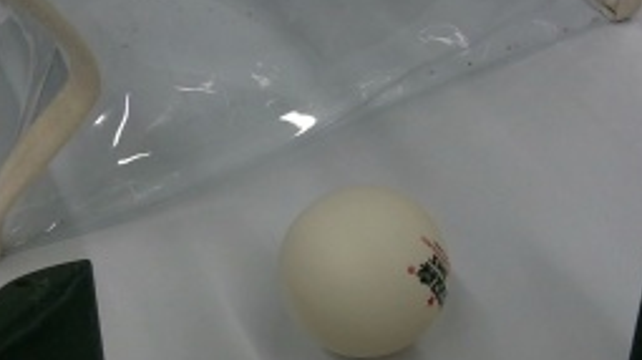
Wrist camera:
**Would the white table tennis ball go between two walls 7 centimetres apart? Answer yes or no.**
yes

